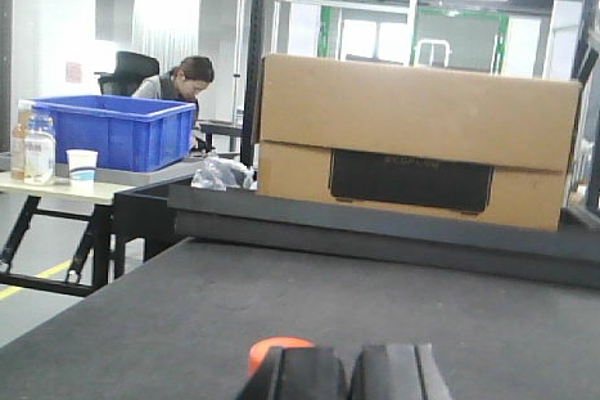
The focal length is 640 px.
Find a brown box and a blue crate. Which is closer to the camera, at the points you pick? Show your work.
Brown box: at (416, 127), depth ≈ 94.1 cm
Blue crate: at (136, 134), depth ≈ 157.8 cm
Compare the depths: 94.1 < 157.8
Answer: brown box
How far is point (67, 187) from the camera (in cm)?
149.0
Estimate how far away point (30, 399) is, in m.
0.49
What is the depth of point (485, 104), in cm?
92.9
